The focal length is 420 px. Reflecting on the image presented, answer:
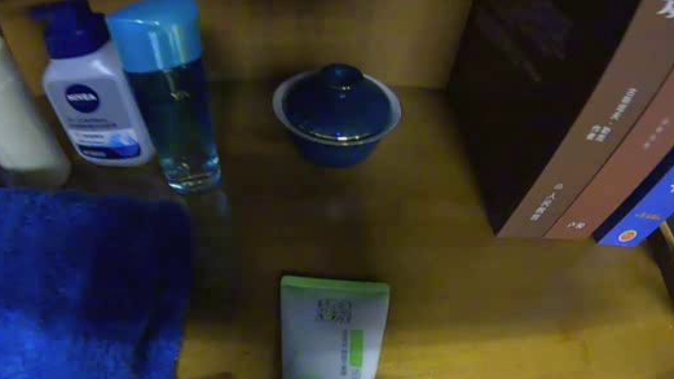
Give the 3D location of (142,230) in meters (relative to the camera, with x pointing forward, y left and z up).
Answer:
(0.169, 0.084, -0.019)

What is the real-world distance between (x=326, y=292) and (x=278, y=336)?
0.116ft

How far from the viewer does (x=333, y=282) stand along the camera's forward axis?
8.46 inches

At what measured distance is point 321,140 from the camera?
233 millimetres

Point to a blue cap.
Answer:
[74,29]

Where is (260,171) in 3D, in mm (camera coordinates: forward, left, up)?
(271, 49, 14)

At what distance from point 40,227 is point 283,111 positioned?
14.9cm

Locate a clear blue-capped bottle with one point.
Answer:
(170, 92)

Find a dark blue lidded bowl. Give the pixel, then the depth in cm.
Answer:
[337, 117], 23.3 cm

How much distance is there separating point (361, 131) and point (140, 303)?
152 millimetres

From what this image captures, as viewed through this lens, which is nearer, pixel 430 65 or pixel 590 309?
pixel 590 309

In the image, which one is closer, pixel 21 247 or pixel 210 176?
pixel 21 247

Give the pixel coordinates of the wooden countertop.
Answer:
[523, 320]

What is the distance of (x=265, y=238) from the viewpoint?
236 millimetres

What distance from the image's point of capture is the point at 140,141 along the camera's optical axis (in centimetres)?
24.7

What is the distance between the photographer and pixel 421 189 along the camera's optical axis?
0.27 metres

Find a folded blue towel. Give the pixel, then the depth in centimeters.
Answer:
[17, 313], 12.7 centimeters

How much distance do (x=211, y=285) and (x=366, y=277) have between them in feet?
0.28

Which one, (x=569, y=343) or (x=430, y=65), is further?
(x=430, y=65)

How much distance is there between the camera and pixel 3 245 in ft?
0.47

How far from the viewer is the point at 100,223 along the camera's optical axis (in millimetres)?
163

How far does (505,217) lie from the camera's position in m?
0.24
